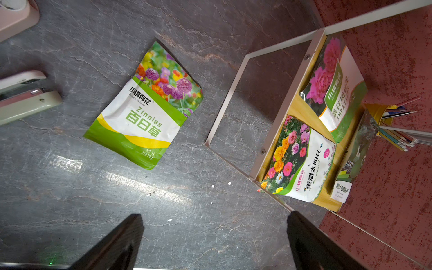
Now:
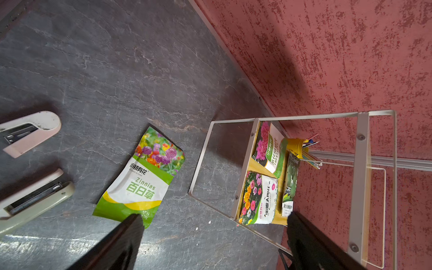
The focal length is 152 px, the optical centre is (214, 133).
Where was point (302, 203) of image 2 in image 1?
[358, 193]
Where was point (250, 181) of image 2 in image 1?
[289, 132]
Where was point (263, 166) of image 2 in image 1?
[317, 115]
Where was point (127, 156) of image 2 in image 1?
[127, 78]
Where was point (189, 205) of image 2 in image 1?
[205, 157]
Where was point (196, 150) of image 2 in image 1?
[220, 91]
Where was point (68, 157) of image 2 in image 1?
[53, 62]
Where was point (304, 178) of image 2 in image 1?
[369, 164]
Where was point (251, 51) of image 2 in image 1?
out of view
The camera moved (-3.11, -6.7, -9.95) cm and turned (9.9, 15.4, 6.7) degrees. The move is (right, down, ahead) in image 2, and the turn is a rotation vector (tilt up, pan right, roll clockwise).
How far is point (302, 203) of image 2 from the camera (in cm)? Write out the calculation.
Match in image 1: (358, 193)
Lens distortion: small, but non-square pixels can throw off triangulation
Depth ≈ 88.8 cm
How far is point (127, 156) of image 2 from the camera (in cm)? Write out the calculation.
Match in image 1: (127, 78)
Lens distortion: small
With the camera's turn undone = (127, 78) rotated by (-9.9, -15.4, -6.7) degrees = (61, 112)
Shift in x = 61 - 127 = -66 px
Pixels from centre = 61 - 214 = -153 px
Depth = (focal length · move right - pixels from centre · move ahead) / shift = (152 · (-3.11) - (-153) · (-9.95)) / (-66) = (-472.72 - 1522.35) / (-66) = -1995.07 / (-66) = 30.2 cm
